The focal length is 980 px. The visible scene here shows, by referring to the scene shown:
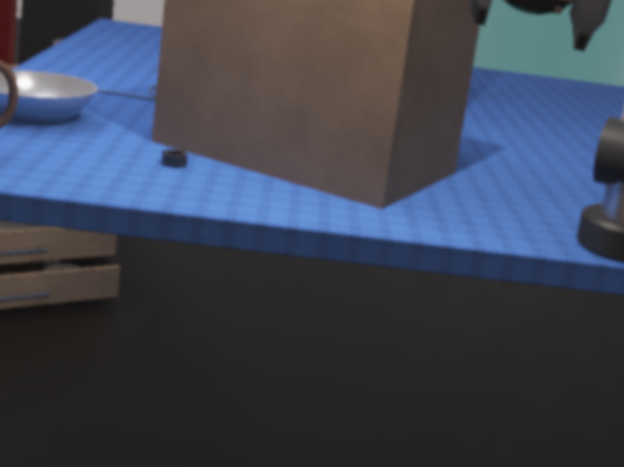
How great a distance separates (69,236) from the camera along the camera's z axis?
214.3 centimetres

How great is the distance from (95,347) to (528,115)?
3.239 ft

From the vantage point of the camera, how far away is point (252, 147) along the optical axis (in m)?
1.067

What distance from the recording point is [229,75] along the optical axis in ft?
3.479

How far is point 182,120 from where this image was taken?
3.630 feet

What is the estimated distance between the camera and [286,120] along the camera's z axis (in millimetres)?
1038

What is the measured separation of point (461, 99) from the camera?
112.2 centimetres

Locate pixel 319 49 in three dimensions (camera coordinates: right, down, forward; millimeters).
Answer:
(8, -189, 997)

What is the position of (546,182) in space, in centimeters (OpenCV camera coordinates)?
(28.5, -6.2, 118.7)

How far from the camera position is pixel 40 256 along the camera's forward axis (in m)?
2.128

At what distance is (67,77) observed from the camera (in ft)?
4.003

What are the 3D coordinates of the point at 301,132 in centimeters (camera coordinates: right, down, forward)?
(-1.1, -10.6, 103.2)

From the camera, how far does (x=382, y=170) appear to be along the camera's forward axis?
994mm

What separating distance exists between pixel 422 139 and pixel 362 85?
10.8 cm
